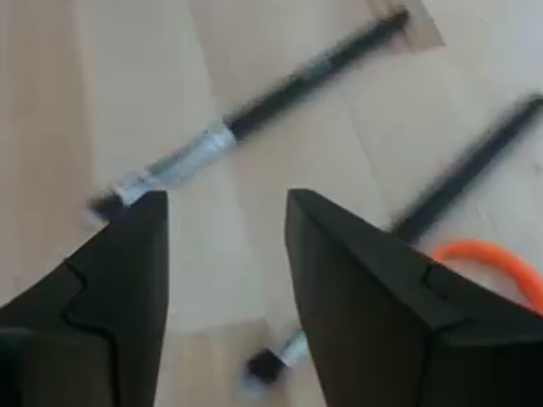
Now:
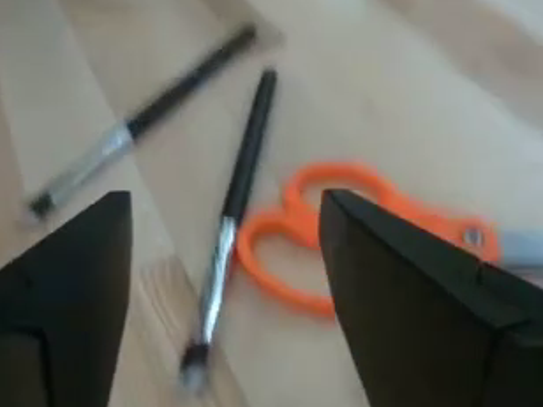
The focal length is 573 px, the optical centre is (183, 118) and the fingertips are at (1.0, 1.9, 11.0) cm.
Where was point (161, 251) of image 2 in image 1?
[252, 312]
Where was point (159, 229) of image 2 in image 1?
[253, 280]
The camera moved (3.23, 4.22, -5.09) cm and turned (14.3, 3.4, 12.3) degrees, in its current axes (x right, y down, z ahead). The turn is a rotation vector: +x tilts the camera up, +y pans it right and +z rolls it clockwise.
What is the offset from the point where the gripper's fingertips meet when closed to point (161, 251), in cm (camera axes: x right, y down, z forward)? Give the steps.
Match in image 1: (252, 312)
Lens distortion: small
Without the rotation = (252, 312) rotated by (-14.3, -3.4, -12.3) degrees = (285, 468)
Parallax in y = 468 - 251 = 217 px
Pixels from centre = 468 - 118 = 350 px
Depth = (focal length · move down - pixels from centre · move ahead) / parallax = (573 · 4.22 - 350 · (-5.09)) / 217 = (2418.06 - (-1781.5)) / 217 = 4199.56 / 217 = 19.4 cm
Right of the camera = (x - centre x) · depth / focal length = (161 - 183) · 19.4 / 573 = -0.7 cm
Down from the camera = (y - centre y) · depth / focal length = (251 - 118) · 19.4 / 573 = 4.5 cm
Offset = (right, down, depth) - fingertips = (-0.7, 4.5, 19.4) - (1.0, 1.9, 11.0) = (-1.7, 2.6, 8.4) cm
Would the fingertips close on that exact spot? no
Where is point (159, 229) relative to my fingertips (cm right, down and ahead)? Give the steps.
Match in image 1: (253, 280)
Lens distortion: small
Without the rotation = (253, 280) rotated by (-14.3, -3.4, -12.3) degrees = (277, 429)
Parallax in y = 429 - 229 = 200 px
Pixels from centre = 429 - 118 = 311 px
Depth = (focal length · move down - pixels from centre · move ahead) / parallax = (573 · 4.22 - 311 · (-5.09)) / 200 = (2418.06 - (-1582.99)) / 200 = 4001.05 / 200 = 20.0 cm
Right of the camera = (x - centre x) · depth / focal length = (159 - 183) · 20.0 / 573 = -0.8 cm
Down from the camera = (y - centre y) · depth / focal length = (229 - 118) · 20.0 / 573 = 3.9 cm
Offset = (right, down, depth) - fingertips = (-0.8, 3.9, 20.0) - (1.0, 1.9, 11.0) = (-1.8, 2.0, 9.0) cm
Would the fingertips close on that exact spot? no
